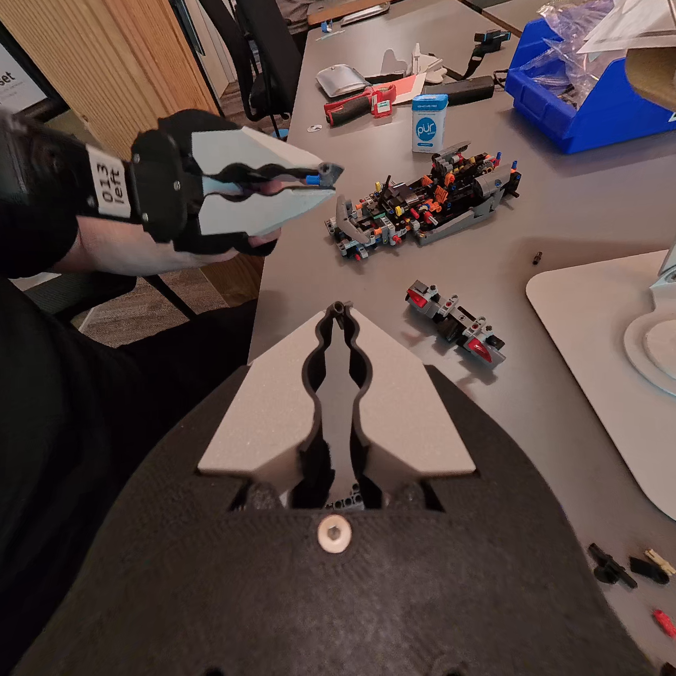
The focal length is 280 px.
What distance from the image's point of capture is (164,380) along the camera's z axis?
0.378 meters

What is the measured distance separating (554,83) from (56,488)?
772 mm

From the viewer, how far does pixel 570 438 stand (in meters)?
0.214

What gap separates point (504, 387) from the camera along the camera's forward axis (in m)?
0.244

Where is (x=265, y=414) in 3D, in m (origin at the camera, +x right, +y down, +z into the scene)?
(-0.019, 0.021, 0.076)

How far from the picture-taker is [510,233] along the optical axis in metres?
0.340

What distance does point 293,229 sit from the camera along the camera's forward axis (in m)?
0.435

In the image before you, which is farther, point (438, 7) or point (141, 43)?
point (438, 7)

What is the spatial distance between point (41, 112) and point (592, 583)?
34.17 inches

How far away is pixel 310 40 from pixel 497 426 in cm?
167.3

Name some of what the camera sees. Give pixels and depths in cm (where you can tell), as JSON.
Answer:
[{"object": "small black pin", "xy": [338, 310]}, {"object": "small blue-and-white container", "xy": [428, 122], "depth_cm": 44.0}, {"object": "blue pin", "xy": [314, 180], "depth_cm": 16.9}, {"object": "grey table", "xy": [475, 263], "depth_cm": 32.5}, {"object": "large part-built lego car chassis", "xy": [424, 201], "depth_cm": 36.8}]

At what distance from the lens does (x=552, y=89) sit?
1.457 ft

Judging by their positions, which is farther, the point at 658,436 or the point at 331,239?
the point at 331,239

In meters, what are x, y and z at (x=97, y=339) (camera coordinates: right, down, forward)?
(-1.311, 0.009, 1.547)

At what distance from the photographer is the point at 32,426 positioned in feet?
0.668

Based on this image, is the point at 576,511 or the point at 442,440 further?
the point at 576,511

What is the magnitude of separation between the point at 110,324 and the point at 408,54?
183.2 cm

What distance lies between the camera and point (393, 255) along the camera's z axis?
361 millimetres
